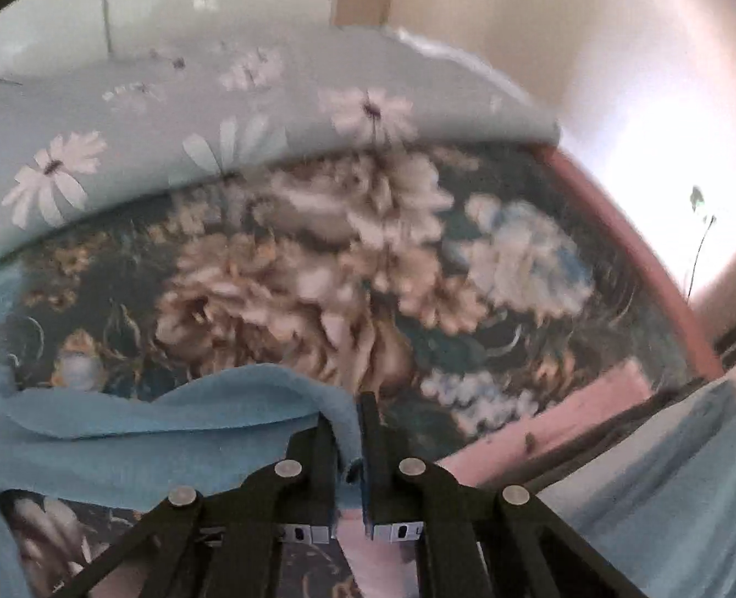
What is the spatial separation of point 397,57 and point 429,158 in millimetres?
363

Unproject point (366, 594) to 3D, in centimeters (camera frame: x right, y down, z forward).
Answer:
(0.4, 17.1, 14.0)

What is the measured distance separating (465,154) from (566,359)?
344mm

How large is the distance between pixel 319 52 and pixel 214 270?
1.977 ft

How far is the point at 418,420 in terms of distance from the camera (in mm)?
238

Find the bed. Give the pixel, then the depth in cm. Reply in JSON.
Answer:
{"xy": [289, 278], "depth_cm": 29.8}

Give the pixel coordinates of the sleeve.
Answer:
(212, 399)

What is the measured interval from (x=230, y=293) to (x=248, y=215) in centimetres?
10.4

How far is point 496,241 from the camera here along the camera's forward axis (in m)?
0.368

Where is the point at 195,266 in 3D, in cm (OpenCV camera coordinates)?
(-16.4, -3.3, 29.1)

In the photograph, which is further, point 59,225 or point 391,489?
point 59,225

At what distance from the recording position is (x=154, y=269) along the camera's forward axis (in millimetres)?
283

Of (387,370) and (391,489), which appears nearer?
(391,489)

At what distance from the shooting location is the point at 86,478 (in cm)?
15.4

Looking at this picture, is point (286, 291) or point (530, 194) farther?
point (530, 194)

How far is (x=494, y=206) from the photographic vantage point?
1.339ft

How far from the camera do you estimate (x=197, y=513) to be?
0.056m

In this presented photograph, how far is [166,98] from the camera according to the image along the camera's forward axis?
41.5 cm

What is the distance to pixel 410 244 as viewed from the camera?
0.344 meters
